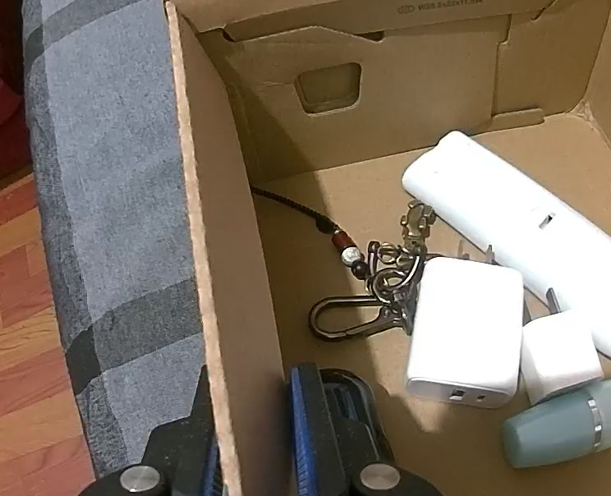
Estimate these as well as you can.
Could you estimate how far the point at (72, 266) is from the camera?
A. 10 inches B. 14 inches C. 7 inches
A
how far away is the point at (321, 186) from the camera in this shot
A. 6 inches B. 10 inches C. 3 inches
B
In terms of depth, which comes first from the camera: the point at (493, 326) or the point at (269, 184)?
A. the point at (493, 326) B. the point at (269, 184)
A
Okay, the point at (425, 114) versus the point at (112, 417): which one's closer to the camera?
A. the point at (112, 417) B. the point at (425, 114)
A
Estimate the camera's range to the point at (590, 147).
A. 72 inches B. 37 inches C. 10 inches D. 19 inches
C
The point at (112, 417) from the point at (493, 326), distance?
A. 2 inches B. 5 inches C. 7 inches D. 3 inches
C
